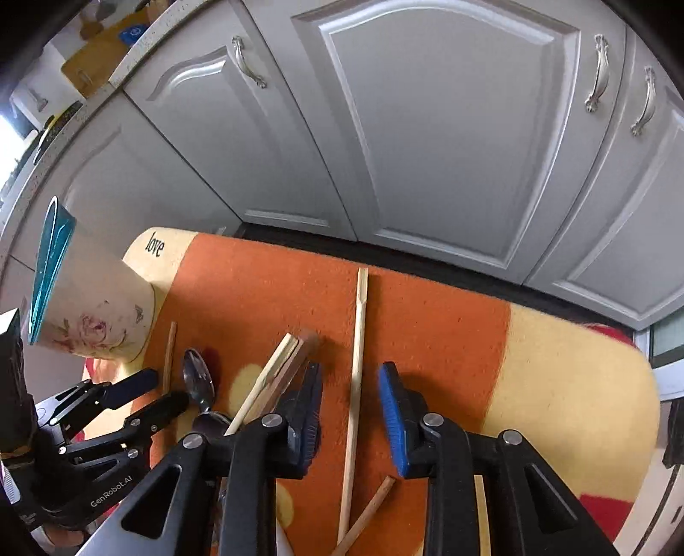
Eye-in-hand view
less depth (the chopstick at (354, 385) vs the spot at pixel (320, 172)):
The chopstick at (354, 385).
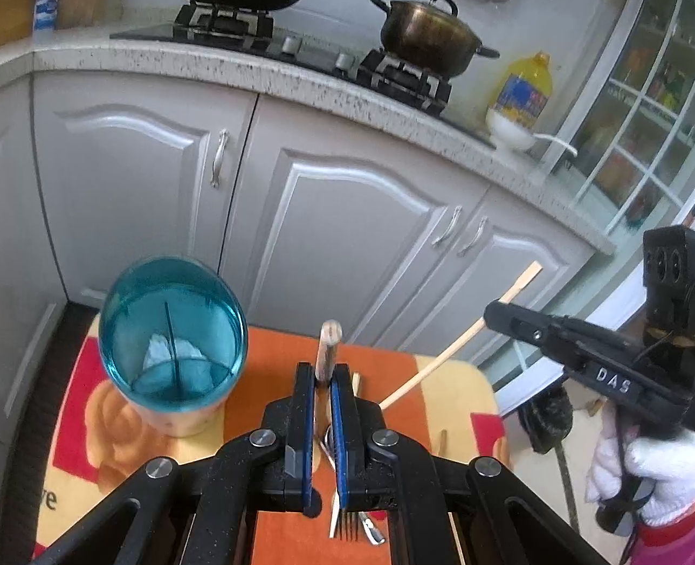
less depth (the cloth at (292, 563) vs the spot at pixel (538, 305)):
The cloth at (292, 563).
